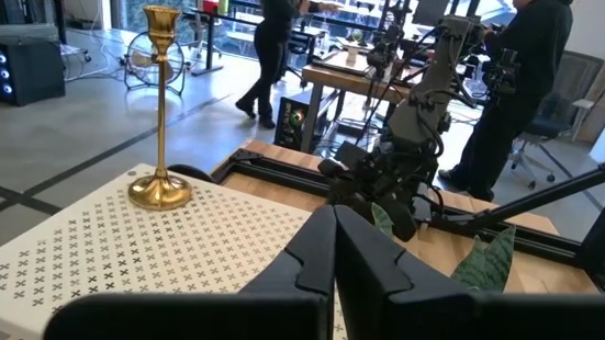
<question>What's the distance from my viewpoint to the point at (6,144), in metres?</question>
<answer>2.24 m</answer>
<question>Looking at this photo, is the point at (359,192) or the point at (313,200) farther from where the picture was taken?</question>
<answer>The point at (313,200)</answer>
<question>How far away from the viewer does the point at (161,26) sit, in metres?</question>
<answer>0.31 m</answer>
<question>The point at (224,75): more than 7 m from the lens or not? (yes/no)</question>
<answer>No</answer>
<question>closer one? the point at (570,70) / the point at (8,159)</question>
<answer>The point at (8,159)</answer>
